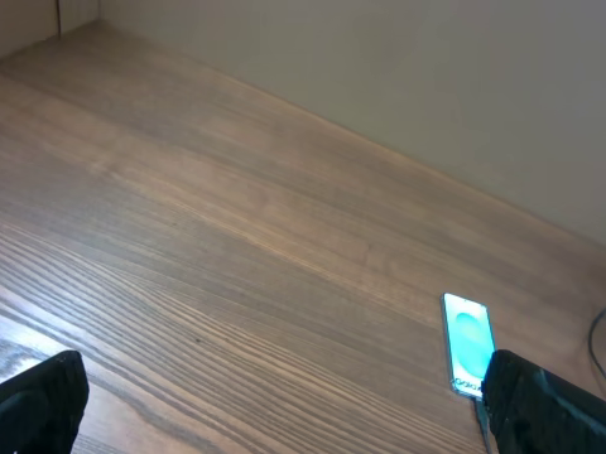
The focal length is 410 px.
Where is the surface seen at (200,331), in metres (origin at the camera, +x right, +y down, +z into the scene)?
(-0.108, 0.109, 0.426)

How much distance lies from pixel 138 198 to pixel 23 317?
0.196 meters

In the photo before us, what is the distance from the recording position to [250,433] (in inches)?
14.81

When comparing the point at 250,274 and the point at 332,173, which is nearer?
the point at 250,274

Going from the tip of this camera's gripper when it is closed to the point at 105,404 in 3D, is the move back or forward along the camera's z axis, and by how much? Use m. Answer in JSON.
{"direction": "forward", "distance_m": 0.256}

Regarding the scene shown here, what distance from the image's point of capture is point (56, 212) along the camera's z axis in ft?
1.517

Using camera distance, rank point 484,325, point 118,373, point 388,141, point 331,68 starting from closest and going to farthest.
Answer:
point 118,373, point 484,325, point 331,68, point 388,141

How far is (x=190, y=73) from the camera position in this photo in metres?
0.758

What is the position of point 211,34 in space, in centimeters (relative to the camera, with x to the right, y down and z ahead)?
(-17.1, -35.9, 75.6)

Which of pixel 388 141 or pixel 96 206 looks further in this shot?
pixel 388 141

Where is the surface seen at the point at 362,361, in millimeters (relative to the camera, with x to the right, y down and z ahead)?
(68, 153, 469)

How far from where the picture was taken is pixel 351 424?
0.414m

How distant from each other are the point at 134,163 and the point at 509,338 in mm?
572

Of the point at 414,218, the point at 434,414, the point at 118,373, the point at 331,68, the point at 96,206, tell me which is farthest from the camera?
the point at 331,68

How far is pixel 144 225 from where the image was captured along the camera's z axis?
493 mm

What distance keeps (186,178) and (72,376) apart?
19.94 inches

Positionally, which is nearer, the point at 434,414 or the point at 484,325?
the point at 434,414

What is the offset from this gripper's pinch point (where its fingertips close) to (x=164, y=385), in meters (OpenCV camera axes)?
(-0.126, 0.115, 0.283)

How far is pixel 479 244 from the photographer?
0.699m

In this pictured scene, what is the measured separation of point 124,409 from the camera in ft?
1.161

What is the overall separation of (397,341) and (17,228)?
0.454 meters

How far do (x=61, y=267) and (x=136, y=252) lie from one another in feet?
0.256

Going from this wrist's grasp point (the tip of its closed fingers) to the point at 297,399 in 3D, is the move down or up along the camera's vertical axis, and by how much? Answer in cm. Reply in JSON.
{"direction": "down", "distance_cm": 14.0}

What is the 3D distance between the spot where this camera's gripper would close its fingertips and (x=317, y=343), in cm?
38.2

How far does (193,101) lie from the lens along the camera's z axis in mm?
704

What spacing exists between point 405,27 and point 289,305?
0.490m

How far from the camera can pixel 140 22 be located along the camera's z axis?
2.534ft
